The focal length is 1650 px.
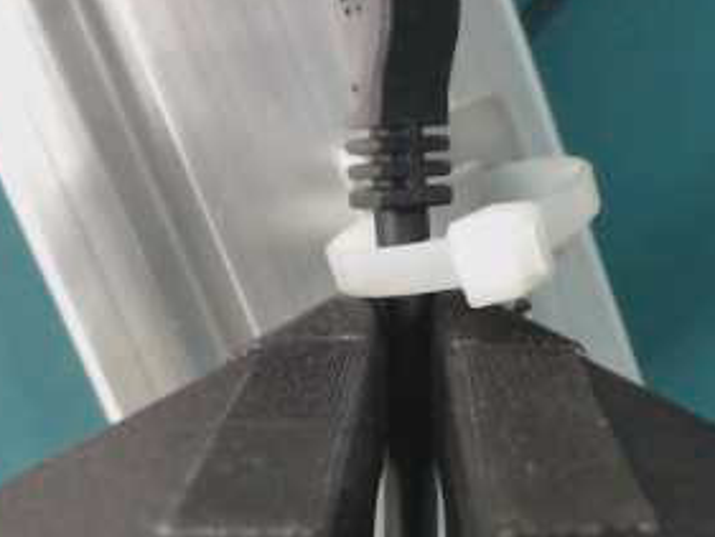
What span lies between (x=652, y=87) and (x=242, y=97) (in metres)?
0.061

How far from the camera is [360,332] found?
0.448ft

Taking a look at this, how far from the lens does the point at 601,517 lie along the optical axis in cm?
8.8

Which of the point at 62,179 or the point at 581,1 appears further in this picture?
the point at 581,1

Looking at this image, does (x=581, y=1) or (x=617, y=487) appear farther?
(x=581, y=1)

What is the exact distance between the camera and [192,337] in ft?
0.662

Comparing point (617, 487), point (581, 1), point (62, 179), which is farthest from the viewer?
point (581, 1)

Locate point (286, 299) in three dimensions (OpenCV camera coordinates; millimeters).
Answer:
(-9, 4, 204)

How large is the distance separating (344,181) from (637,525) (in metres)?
0.119

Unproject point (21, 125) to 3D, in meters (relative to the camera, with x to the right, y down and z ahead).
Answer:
(-0.039, -0.017, 0.194)

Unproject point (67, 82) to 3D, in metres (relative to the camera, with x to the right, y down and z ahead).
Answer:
(-0.034, -0.022, 0.195)

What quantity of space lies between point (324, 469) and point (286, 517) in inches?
0.40

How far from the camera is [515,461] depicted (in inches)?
3.85

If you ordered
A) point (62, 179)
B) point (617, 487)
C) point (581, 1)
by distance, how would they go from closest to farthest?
point (617, 487)
point (62, 179)
point (581, 1)

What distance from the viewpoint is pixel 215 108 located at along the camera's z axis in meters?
0.199

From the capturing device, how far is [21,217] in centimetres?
19.7

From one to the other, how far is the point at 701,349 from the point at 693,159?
0.028 metres

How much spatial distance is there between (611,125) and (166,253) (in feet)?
0.217

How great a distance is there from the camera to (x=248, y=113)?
0.199 meters

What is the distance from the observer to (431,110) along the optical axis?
15.2cm

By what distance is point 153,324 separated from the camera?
200 mm

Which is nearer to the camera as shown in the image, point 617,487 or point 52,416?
point 617,487

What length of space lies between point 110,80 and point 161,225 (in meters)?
0.018
